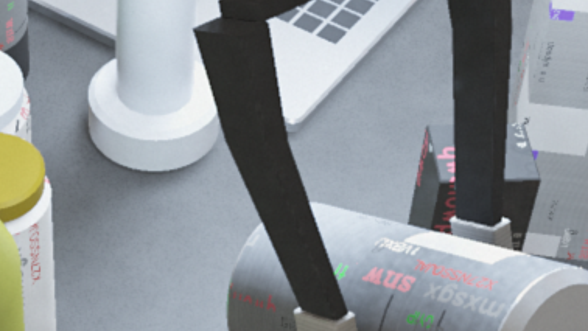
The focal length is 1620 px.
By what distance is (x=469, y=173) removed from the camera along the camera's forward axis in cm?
55.1

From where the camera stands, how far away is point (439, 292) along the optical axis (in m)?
0.501

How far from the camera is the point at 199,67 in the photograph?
1.044m

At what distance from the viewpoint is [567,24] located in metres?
0.872

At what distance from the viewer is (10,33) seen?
3.374 ft

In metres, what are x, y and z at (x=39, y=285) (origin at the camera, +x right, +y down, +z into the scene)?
(-0.134, 0.063, 0.850)

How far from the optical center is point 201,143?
1.021 m

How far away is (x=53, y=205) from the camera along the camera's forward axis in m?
0.995

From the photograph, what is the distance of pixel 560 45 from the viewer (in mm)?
882

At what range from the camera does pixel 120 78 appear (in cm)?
100.2
